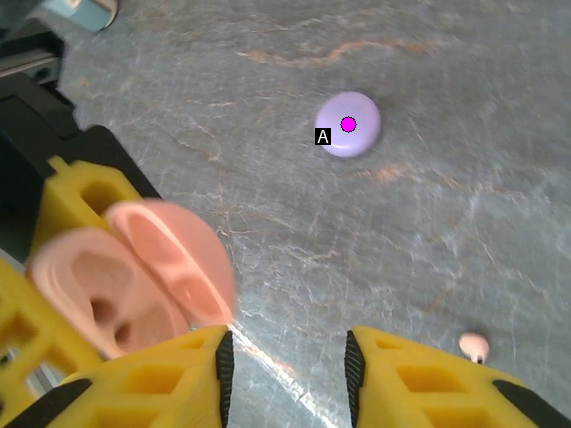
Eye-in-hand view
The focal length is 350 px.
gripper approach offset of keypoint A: 189 mm.
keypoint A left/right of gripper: Right.
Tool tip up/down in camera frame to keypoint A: Up.
